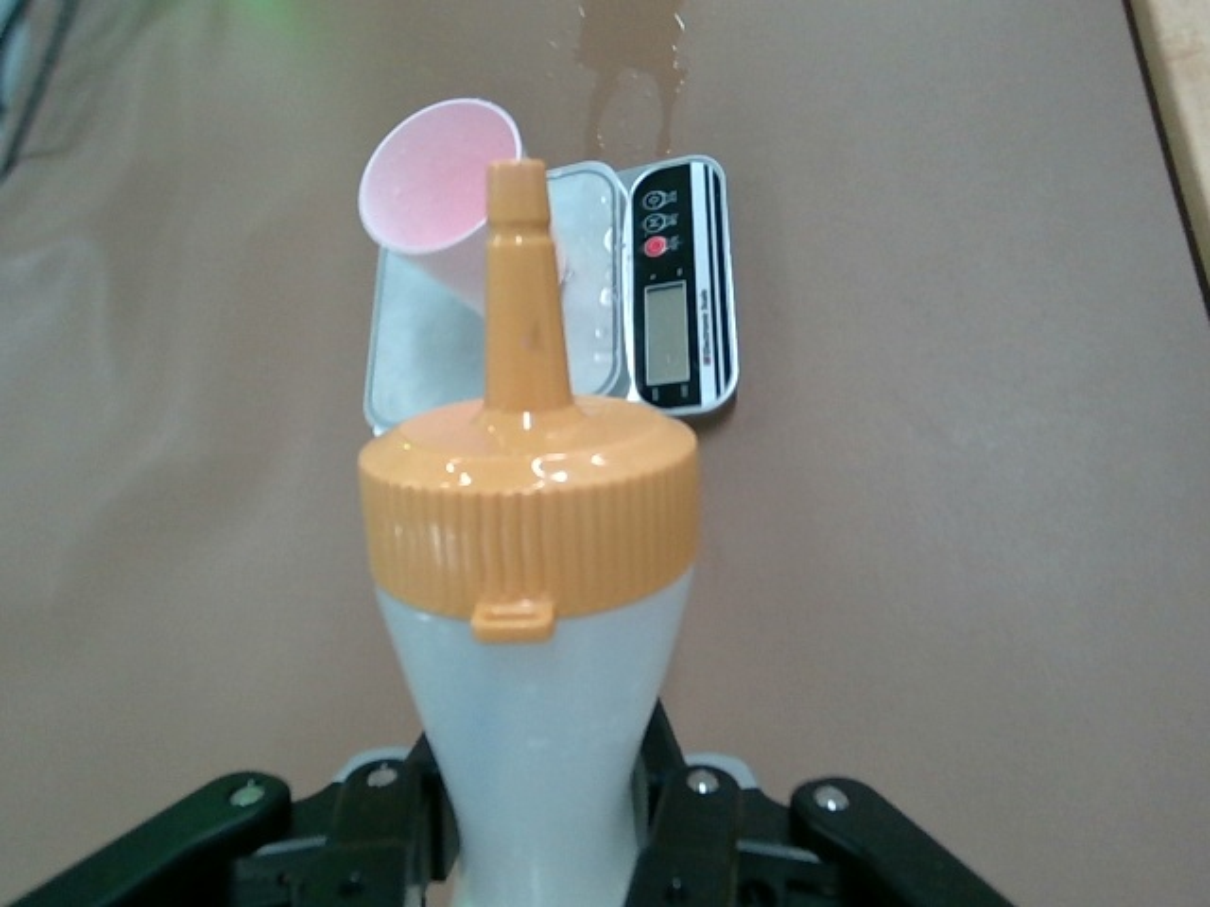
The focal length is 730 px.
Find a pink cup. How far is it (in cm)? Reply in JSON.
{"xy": [422, 197], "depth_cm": 31.2}
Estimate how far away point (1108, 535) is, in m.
0.296
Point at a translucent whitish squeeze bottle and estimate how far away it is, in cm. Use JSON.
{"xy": [532, 509], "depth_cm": 8.4}
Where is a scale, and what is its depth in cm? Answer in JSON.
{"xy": [639, 235], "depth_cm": 38.5}
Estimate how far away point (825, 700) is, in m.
0.313
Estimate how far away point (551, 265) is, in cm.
9.7
